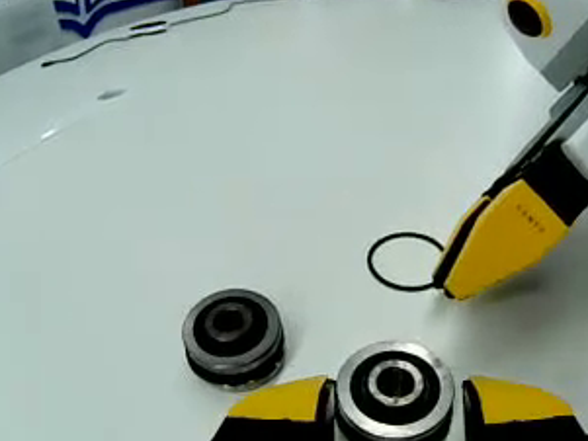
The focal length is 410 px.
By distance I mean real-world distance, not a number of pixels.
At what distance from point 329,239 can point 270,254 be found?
3.4cm

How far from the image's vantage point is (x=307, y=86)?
1.444 ft

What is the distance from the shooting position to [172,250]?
23.5 cm

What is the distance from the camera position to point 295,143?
1.085ft

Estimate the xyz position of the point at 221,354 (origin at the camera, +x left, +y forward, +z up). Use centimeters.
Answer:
(3.0, 15.4, -5.1)

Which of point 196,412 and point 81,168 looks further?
point 81,168

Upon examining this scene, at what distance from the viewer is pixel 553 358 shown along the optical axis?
0.148 meters

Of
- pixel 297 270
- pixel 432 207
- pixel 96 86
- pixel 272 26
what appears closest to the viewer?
pixel 297 270

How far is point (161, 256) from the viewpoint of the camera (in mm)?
232

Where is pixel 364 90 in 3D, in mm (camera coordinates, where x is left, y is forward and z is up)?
(-72, 421, 138)

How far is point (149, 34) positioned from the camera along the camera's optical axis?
2.759ft

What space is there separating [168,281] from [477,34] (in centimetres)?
72.5

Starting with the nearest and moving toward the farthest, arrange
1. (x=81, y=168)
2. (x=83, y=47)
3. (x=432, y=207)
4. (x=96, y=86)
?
(x=432, y=207) → (x=81, y=168) → (x=96, y=86) → (x=83, y=47)

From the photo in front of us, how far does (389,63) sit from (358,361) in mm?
456

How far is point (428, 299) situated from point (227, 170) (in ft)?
0.582

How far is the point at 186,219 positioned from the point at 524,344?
0.669 ft

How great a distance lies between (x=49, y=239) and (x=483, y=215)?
0.267 m

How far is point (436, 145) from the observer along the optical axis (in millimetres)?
311

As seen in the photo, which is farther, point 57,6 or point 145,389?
point 57,6

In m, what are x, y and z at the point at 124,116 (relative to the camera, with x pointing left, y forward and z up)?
(0.192, 0.422, 0.108)

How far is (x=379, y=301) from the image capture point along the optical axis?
0.627ft

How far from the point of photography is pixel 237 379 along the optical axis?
0.504 ft
